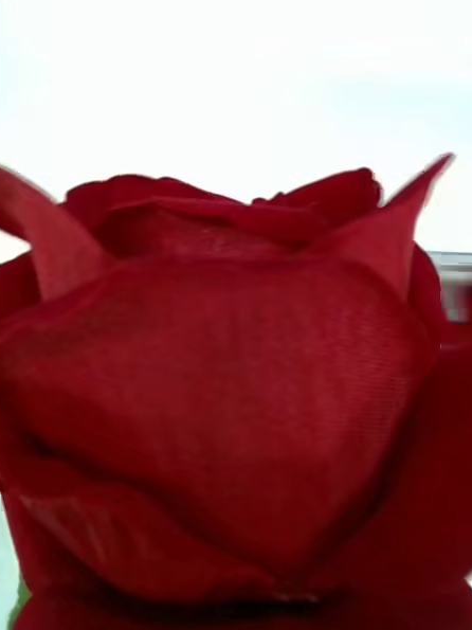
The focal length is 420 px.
For the log: distance between the point at <288, 181> and the point at <33, 70>? (Unit: centimetres)
16.3 centimetres
In this picture, how far from the camera is the point at <467, 136>? (Unit: centimetres)
25.3 centimetres
distance from the point at <304, 139> to the point at <206, 63>? (Unit: centimetres)
7.2 centimetres
Length of the straight line joining the point at <467, 136> and the point at <326, 6>? (Unit: centimetres)
11.4 centimetres
More than 16 centimetres between the camera and the point at <288, 181>?
yes
Can you tell how far the point at <304, 139> is from the camera? (Unit: centimetres)
25.0 centimetres
What's the distance from my viewpoint to the point at <33, 70>? (Unit: centimetres)
23.7 centimetres
